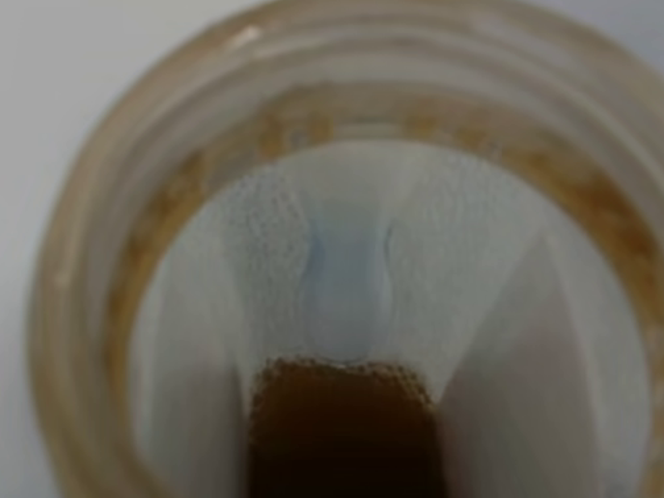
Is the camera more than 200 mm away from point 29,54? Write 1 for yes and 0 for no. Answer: 1
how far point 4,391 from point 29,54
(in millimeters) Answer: 180
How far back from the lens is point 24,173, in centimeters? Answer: 35.8
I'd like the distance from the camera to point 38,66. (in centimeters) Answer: 39.5
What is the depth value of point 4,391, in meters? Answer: 0.301
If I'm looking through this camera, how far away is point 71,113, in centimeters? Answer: 38.3
